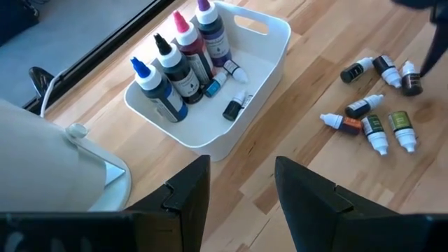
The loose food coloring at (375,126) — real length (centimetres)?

Maybe 4.9 centimetres.

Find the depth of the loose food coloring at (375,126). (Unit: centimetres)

The loose food coloring at (375,126) sits about 27.2 centimetres away.

